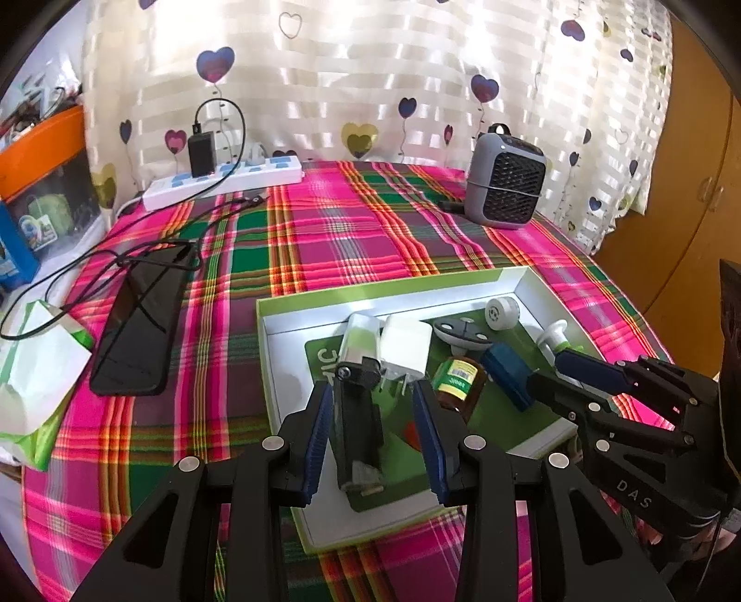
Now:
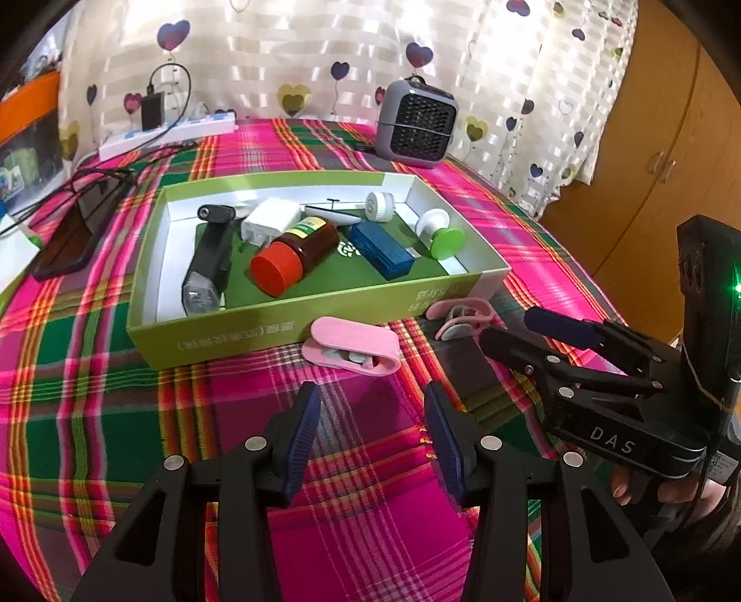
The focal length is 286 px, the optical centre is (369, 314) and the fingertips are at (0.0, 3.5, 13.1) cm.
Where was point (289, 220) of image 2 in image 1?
[427, 356]
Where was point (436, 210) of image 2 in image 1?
[559, 322]
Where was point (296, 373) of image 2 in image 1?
[456, 528]
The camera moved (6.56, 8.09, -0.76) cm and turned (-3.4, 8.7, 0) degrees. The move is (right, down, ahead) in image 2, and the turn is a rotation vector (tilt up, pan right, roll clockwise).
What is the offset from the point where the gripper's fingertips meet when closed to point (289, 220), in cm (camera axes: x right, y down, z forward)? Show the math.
Match in image 1: (427, 356)
Lens distortion: small
Corrected for the turn = (427, 356) rotated by (3.4, -8.7, 0) degrees = (383, 338)
Shift in y = 338 - 220 = 118 px
Pixels from centre = 338 - 314 = 24 px
Depth = (focal length * move down - pixels from centre * move ahead) / shift = (286 * 8.09 - 24 * (-0.76)) / 118 = (2313.74 - (-18.24)) / 118 = 2331.98 / 118 = 19.8 cm
Right of the camera ≈ -5.9 cm
Down from the camera ≈ -6.9 cm
Offset = (right, down, depth) - fingertips = (-5.9, -6.9, 19.8) - (0.0, 3.5, 13.1) = (-5.9, -10.4, 6.7) cm
Would the fingertips close on that exact spot? no
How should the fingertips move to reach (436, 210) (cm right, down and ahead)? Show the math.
Match in image 1: (559, 322)
Lens distortion: too large to triangulate
Estimated depth ≈ 22.1 cm
Right of the camera ≈ 5.5 cm
Down from the camera ≈ -8.6 cm
Offset = (right, down, depth) - fingertips = (5.5, -8.6, 22.1) - (0.0, 3.5, 13.1) = (5.5, -12.1, 9.0) cm
Would the fingertips close on that exact spot? no
